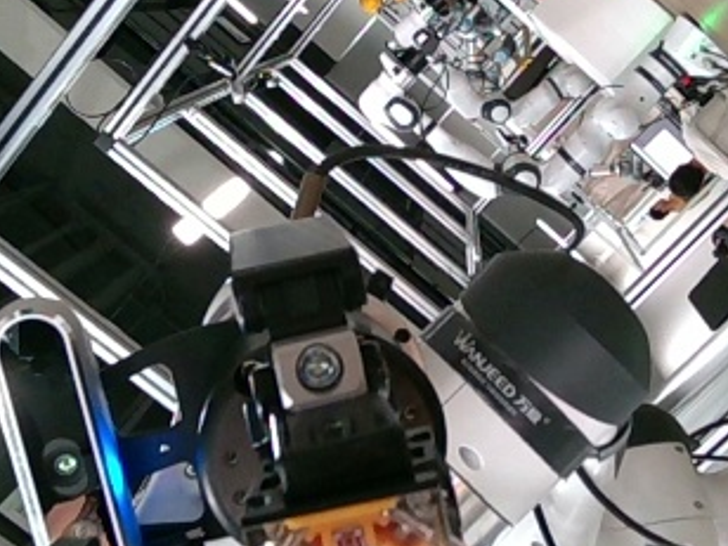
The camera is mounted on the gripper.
depth reading for point 221,440: 29 cm
depth to point 57,381: 31 cm
point 88,485 distance to camera: 30 cm
3D dist point 221,440 to point 57,381: 6 cm
camera range to point 462,473: 36 cm
point 36,424 range from camera: 31 cm
measured distance point 22,325 to point 36,424: 4 cm
point 79,369 depth from viewpoint: 30 cm
